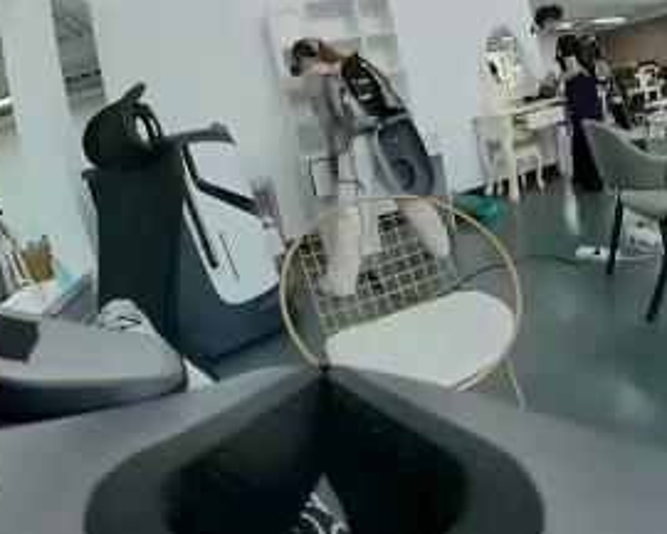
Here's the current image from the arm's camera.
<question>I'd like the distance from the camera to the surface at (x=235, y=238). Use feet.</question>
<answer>~5.4 ft</answer>
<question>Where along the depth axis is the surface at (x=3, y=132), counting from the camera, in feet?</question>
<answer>~9.6 ft</answer>
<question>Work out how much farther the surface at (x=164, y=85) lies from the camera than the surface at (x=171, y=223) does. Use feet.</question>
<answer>~5.5 ft</answer>
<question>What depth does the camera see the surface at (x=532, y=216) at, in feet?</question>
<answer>~8.3 ft</answer>
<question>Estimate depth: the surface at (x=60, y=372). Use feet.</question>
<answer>~0.3 ft</answer>
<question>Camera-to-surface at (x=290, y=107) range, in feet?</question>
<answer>~8.0 ft</answer>
